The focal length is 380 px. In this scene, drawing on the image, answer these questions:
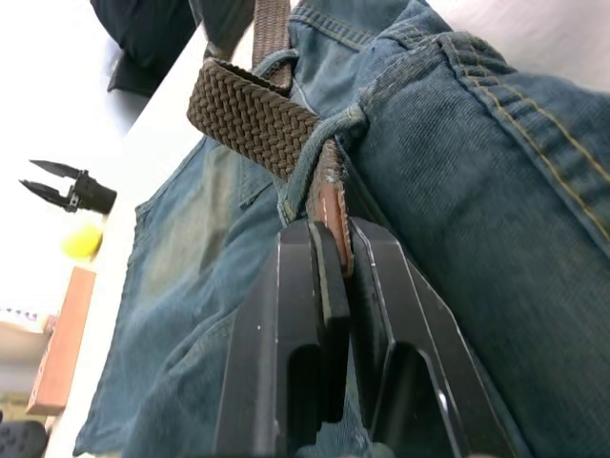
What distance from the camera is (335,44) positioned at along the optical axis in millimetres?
233

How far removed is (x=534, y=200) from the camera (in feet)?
0.30

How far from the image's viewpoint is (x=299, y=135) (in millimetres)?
152

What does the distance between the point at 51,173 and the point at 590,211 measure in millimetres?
781

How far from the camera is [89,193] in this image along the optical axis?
65.1cm

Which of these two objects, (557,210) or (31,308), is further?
(31,308)

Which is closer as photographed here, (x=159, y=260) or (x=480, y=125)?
(x=480, y=125)

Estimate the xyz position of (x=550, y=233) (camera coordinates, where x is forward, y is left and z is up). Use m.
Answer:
(0.088, -0.059, -0.001)

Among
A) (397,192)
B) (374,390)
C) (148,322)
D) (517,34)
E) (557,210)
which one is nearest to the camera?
(374,390)

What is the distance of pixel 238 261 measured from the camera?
24.8 cm

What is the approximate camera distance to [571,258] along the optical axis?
0.274 ft

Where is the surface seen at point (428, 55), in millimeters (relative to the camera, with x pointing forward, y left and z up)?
(125, -42, 58)

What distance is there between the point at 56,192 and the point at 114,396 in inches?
18.25

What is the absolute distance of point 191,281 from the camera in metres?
0.29

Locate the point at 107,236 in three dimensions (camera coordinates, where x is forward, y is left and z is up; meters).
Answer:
(0.618, 0.326, -0.013)

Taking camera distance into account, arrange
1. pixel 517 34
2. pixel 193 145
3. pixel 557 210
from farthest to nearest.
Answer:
pixel 193 145
pixel 517 34
pixel 557 210

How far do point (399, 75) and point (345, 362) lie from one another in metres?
0.10

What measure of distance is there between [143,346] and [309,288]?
0.28m

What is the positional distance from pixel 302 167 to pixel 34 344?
537mm

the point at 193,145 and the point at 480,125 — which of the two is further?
the point at 193,145

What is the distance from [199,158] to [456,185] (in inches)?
13.08

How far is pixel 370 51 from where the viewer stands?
0.16m

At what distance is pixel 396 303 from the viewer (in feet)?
0.21
